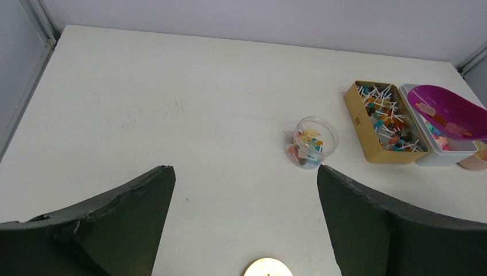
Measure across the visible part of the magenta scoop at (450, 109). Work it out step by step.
Physical span ~ 5.9 cm
Edge pixels: (439, 131), (458, 95)
Span in the image = sqrt((458 - 439)**2 + (131 - 95)**2) = 41 px
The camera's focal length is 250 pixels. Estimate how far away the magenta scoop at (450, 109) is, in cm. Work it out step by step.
Distance from the camera = focal length * physical span / span in the image = 250 * 5.9 / 41 = 36.0 cm
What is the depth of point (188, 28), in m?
0.625
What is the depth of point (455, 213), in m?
0.487
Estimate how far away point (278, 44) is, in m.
0.685
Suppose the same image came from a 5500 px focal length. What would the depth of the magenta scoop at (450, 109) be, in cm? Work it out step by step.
Distance from the camera = focal length * physical span / span in the image = 5500 * 5.9 / 41 = 791.5 cm
